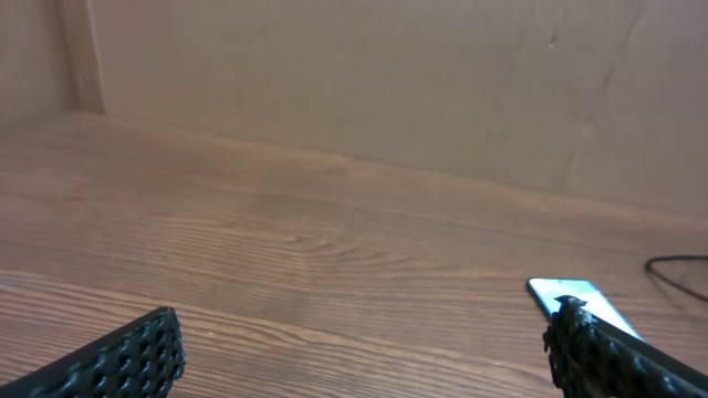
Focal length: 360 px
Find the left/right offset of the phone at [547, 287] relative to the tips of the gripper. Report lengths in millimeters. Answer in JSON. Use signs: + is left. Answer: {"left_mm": -201}
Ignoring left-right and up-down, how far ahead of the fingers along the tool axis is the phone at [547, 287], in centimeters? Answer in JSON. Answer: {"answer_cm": 22.5}
